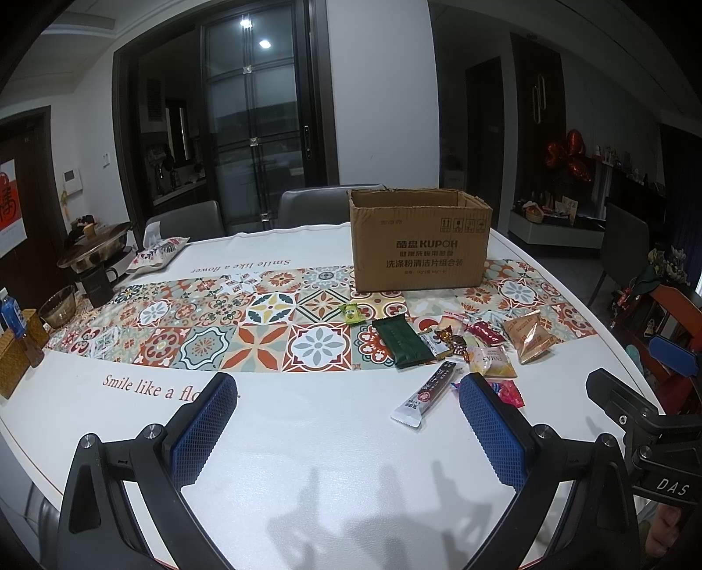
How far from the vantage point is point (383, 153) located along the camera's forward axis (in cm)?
134.8

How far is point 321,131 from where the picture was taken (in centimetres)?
128.9

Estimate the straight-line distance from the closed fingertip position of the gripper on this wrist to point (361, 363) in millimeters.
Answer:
205

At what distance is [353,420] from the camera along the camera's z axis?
0.856ft

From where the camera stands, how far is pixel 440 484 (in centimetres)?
19.1

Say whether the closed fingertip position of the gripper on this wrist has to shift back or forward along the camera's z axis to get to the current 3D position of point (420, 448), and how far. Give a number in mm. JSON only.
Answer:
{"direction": "forward", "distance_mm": 95}

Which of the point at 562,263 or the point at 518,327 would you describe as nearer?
the point at 518,327

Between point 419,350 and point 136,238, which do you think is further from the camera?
point 136,238

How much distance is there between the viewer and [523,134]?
5.818 ft

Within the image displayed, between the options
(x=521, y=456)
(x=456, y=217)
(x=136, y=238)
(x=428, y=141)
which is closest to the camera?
(x=521, y=456)

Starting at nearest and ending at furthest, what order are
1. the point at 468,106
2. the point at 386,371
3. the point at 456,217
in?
the point at 386,371 < the point at 456,217 < the point at 468,106

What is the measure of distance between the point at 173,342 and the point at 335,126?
135.7 centimetres

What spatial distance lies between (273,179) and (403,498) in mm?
1689

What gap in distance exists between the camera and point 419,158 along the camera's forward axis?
135.7cm

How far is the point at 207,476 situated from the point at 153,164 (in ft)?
10.459

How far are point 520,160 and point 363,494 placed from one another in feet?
9.179

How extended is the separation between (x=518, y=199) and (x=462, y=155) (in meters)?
1.362

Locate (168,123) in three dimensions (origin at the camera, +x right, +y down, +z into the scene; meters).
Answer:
(-2.317, -2.257, 2.348)

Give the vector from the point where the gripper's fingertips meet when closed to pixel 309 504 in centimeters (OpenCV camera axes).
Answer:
(-3.4, 14.6, 5.5)

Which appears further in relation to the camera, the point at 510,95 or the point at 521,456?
the point at 510,95

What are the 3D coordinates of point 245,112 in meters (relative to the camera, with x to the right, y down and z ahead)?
(-0.621, -1.122, 1.259)

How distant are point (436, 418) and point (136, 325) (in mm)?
553

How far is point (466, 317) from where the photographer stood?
1.271 ft

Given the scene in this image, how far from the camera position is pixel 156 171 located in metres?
2.178

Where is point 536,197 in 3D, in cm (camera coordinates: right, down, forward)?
(185.2, -98.4, 203.8)

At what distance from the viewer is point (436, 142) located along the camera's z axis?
1.300 m

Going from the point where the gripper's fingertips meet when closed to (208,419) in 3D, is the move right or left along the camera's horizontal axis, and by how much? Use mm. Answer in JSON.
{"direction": "left", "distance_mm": 49}
